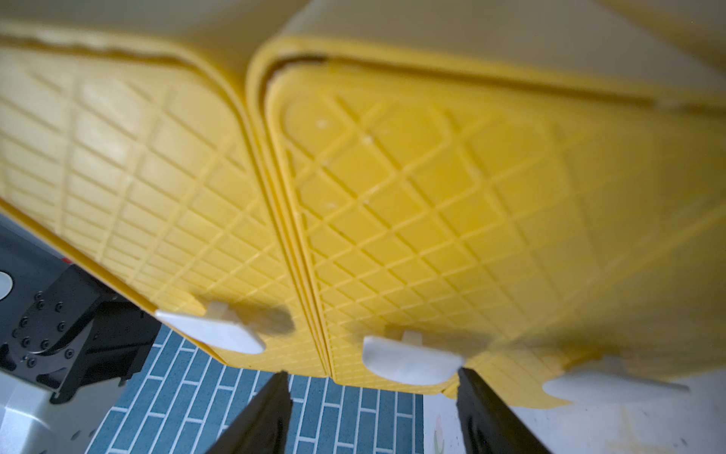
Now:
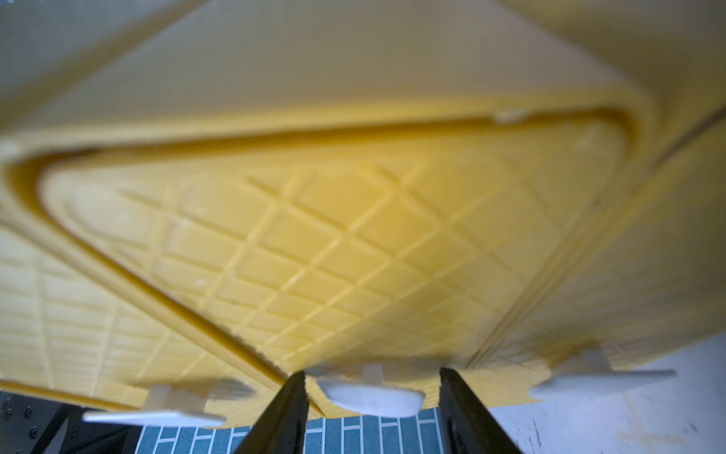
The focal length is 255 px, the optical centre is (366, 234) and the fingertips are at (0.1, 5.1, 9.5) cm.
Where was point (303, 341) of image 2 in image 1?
[369, 291]
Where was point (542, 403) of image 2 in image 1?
[534, 409]
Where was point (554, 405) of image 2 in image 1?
[545, 412]
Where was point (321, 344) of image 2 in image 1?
[383, 297]
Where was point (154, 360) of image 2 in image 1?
[239, 271]
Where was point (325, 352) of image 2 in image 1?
[379, 308]
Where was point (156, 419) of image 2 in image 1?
[214, 330]
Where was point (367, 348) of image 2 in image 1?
[419, 312]
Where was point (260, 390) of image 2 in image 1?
[300, 329]
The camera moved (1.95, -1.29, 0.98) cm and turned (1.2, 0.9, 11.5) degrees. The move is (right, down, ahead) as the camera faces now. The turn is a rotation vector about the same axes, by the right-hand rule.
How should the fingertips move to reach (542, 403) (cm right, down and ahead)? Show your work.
In image 1: (534, 409)
Lens distortion: small
With the camera's turn undone = (534, 409) rotated by (-1.2, -0.9, -11.5) degrees = (562, 378)
Shift in y = 378 - 403 = -25 px
Pixels from centre = 378 - 234 = 144 px
Depth = (focal length · move down - pixels from centre · move ahead) / shift = (255 · (-1.29) - 144 · 0.98) / (-25) = (-328.95 - 141.12) / (-25) = -470.07 / (-25) = 18.8 cm
Right of the camera ≈ 13.0 cm
Down from the camera ≈ 11.6 cm
From the fingertips = (right, down, depth) - fingertips = (13.0, 11.6, 18.8) - (0.1, 5.1, 9.5) = (12.9, 6.5, 9.3) cm
Between the fingers? no
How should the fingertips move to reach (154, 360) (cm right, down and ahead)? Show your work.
In image 1: (239, 271)
Lens distortion: small
With the camera's turn undone = (239, 271) rotated by (-1.2, -0.9, -11.5) degrees = (244, 302)
Shift in x = 244 - 154 = 90 px
Pixels from centre = 244 - 366 = -122 px
Depth = (focal length · move right - pixels from centre · move ahead) / shift = (255 · 1.95 - (-122) · 0.98) / 90 = (497.25 - (-119.56)) / 90 = 616.81 / 90 = 6.9 cm
Right of the camera ≈ -5.7 cm
Down from the camera ≈ 3.1 cm
From the fingertips = (right, down, depth) - fingertips = (-5.7, 3.1, 6.9) - (0.1, 5.1, 9.5) = (-5.8, -2.0, -2.6) cm
Between the fingers? no
